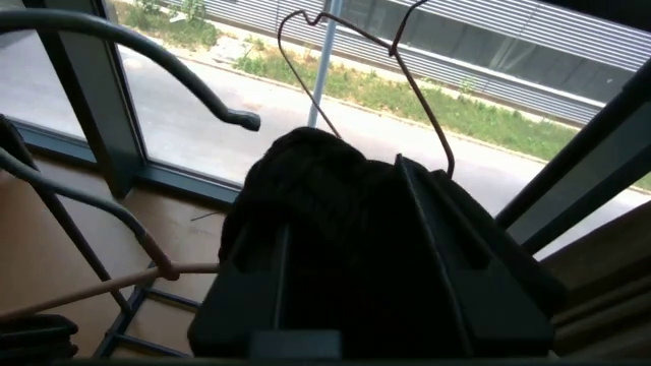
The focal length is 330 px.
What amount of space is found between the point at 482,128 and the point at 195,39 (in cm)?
110.0

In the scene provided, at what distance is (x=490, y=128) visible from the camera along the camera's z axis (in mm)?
1225

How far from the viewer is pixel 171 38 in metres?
1.171

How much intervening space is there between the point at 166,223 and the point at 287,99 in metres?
0.675

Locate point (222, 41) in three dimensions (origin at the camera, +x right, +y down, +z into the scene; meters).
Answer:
(-0.360, -0.503, 1.152)

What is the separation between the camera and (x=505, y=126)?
120.7 cm

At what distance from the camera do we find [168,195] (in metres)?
1.352

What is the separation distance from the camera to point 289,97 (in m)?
1.260

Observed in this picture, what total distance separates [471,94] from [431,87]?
0.138 m

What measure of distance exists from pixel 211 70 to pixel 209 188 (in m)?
0.484

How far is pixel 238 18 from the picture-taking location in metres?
1.091

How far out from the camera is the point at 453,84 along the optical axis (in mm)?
1132

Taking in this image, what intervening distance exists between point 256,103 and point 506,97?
906 mm

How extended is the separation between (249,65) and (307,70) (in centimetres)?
21.6

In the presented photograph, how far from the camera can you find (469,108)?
3.883ft

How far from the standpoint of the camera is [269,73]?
3.985 feet

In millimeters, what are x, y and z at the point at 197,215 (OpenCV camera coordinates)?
(-514, 128, 1330)

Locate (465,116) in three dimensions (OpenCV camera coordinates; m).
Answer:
(0.520, -0.248, 1.207)
